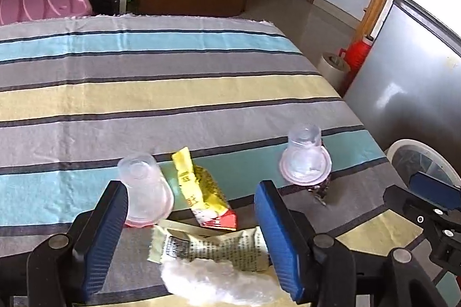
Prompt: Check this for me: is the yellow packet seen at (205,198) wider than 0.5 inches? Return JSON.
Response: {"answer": true}

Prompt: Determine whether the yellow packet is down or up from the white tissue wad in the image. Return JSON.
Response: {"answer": "up"}

